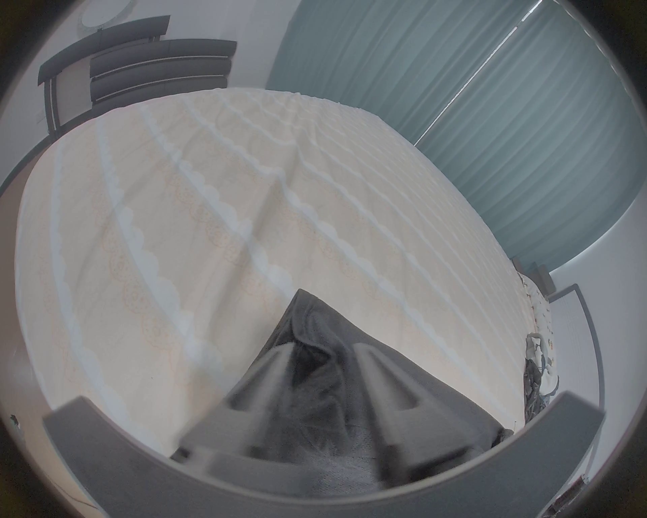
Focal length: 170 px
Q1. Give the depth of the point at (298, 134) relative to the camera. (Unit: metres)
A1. Looks like 0.265 metres.

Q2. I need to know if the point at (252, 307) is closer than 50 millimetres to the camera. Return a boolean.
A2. False

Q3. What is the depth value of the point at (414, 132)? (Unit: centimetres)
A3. The camera is 105.3 centimetres from the point at (414, 132).

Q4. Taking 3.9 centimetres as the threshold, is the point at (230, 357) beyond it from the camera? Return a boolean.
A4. True

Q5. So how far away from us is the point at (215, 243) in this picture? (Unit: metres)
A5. Looks like 0.123 metres.

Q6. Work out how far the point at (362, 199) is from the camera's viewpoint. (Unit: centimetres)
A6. Roughly 24.4 centimetres from the viewpoint.

